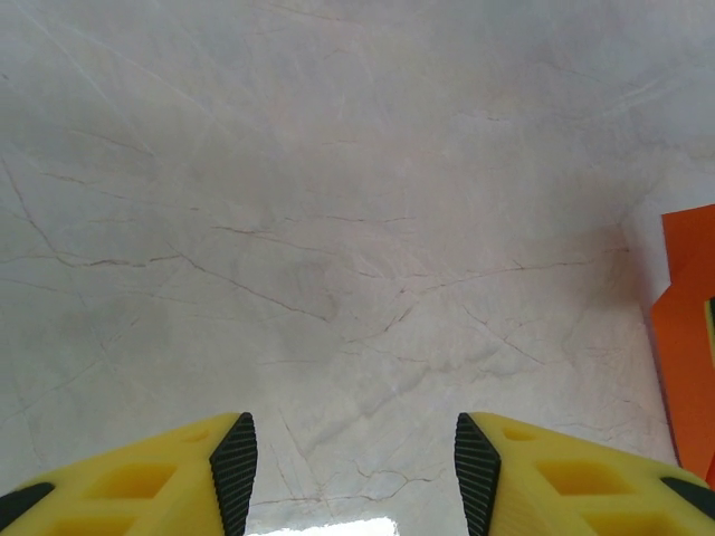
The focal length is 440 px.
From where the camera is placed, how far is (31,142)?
0.136 metres

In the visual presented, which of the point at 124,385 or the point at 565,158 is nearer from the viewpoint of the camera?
the point at 124,385

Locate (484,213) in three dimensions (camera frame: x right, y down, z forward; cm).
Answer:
(6.7, -2.8, 22.1)

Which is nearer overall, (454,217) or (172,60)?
(172,60)

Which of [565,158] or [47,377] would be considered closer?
[47,377]

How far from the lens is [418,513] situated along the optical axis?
183 mm

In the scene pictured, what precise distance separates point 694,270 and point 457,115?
165 mm

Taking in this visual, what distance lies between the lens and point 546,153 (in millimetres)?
249

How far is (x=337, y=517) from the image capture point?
0.167 meters

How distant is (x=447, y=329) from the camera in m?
0.202

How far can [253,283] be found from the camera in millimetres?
163

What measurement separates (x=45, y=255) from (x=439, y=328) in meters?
0.153

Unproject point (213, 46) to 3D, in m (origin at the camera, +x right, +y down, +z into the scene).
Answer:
(-0.052, -0.085, 0.166)

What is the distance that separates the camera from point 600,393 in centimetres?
24.6

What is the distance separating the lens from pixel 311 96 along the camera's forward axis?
183 mm

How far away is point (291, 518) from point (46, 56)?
0.178 meters

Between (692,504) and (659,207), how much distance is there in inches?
11.88

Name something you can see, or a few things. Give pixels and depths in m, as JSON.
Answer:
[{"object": "plane", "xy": [687, 335], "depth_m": 0.254}]
